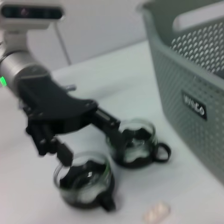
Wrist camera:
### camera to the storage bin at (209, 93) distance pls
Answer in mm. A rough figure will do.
280 mm

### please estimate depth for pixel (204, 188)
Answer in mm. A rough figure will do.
349 mm

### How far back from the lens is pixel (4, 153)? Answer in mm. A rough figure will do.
528 mm

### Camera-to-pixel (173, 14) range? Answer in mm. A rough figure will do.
451 mm

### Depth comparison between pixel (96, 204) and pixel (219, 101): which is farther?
pixel (96, 204)

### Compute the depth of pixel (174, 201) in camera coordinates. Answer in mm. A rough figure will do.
345 mm

